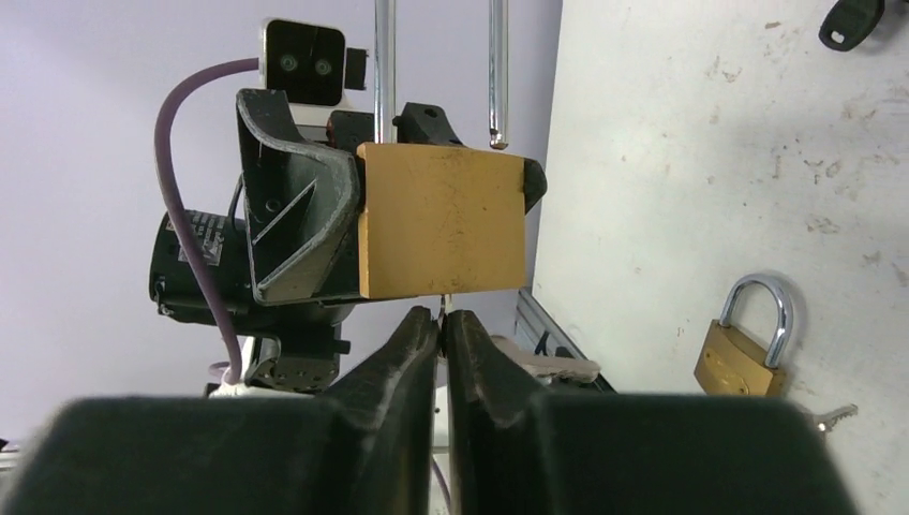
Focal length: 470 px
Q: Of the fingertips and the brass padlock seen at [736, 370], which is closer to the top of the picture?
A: the fingertips
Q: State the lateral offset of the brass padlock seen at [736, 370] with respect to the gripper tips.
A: right: 19.8 centimeters
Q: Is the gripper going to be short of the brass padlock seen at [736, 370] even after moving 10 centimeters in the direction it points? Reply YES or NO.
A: NO
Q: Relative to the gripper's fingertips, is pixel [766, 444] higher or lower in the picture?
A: lower
